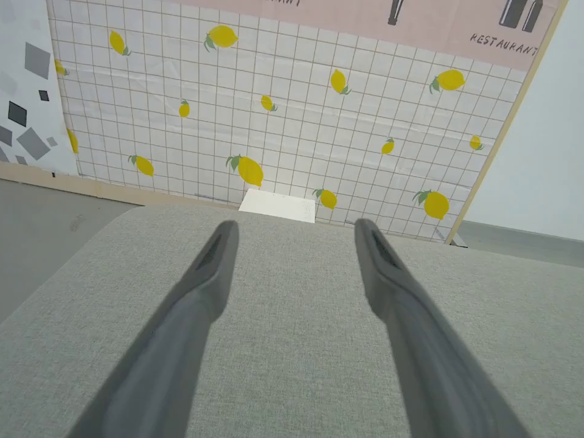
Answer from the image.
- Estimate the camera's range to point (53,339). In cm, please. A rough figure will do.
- I'd estimate 23 cm.
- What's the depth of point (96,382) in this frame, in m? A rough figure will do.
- Approximately 0.21 m.
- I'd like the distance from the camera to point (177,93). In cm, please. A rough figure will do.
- Estimated at 79 cm.
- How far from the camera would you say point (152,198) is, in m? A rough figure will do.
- Around 0.96 m.
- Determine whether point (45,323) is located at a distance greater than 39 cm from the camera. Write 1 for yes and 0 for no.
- 0
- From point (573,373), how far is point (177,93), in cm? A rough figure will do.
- It's about 91 cm.
